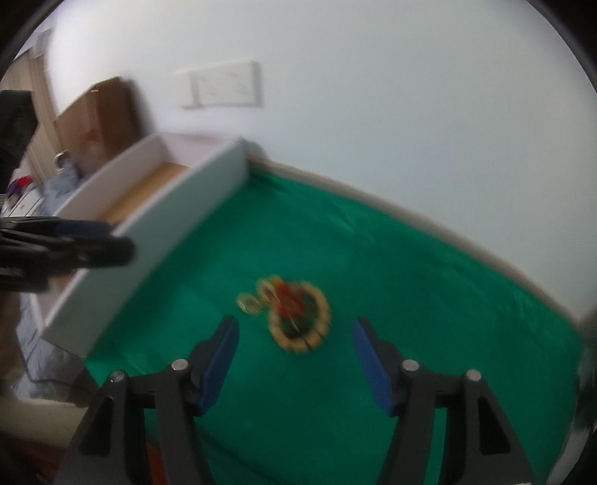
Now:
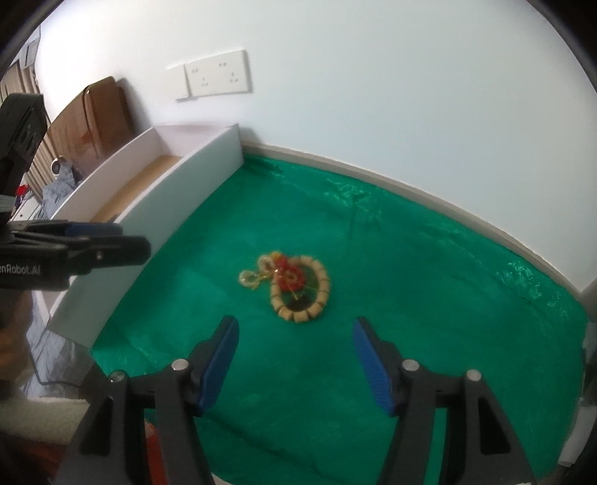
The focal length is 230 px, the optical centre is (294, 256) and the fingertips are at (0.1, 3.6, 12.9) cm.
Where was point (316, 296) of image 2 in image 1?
[317, 325]
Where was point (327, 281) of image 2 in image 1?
[328, 312]
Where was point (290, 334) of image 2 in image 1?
[288, 365]
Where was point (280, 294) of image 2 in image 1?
[279, 322]
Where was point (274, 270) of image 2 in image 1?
[273, 295]
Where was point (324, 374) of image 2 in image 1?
[321, 405]
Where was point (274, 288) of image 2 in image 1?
[273, 315]
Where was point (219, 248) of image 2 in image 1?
[219, 268]
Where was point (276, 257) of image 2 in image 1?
[276, 282]
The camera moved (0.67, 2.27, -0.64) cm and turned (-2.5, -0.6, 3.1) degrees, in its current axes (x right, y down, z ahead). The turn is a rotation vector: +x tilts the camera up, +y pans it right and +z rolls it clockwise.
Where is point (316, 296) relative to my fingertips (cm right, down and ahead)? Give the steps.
In image 1: (317, 325)
Lens distortion: too large to triangulate
Depth by eye ≈ 28.3 cm
Right of the camera = (x - centre x) · depth / focal length = (316 - 294) · 28.3 / 230 = 2.7 cm
Down from the camera = (y - centre y) · depth / focal length = (296 - 256) · 28.3 / 230 = 4.9 cm
Offset = (right, down, depth) - fingertips = (2.7, 4.9, 28.3) - (0.1, 3.6, 12.9) = (2.6, 1.3, 15.4) cm
Would closing now pinch that exact spot? no
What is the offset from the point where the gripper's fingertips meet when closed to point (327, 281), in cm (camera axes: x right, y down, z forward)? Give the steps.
In image 1: (328, 312)
Lens distortion: small
Without the rotation = (328, 312) rotated by (2.5, 0.6, -3.1) degrees = (333, 300)
Disparity in y = 300 - 281 = 19 px
Pixels from centre = 300 - 256 = 44 px
Depth = (focal length · move down - pixels from centre · move ahead) / disparity = (230 · 2.27 - 44 · (-0.64)) / 19 = (522.1 - (-28.16)) / 19 = 550.26 / 19 = 29.0 cm
Right of the camera = (x - centre x) · depth / focal length = (327 - 294) · 29.0 / 230 = 4.2 cm
Down from the camera = (y - centre y) · depth / focal length = (281 - 256) · 29.0 / 230 = 3.2 cm
Offset = (right, down, depth) - fingertips = (4.2, 3.2, 29.0) - (0.1, 3.6, 12.9) = (4.1, -0.4, 16.1) cm
Would closing now pinch that exact spot? no
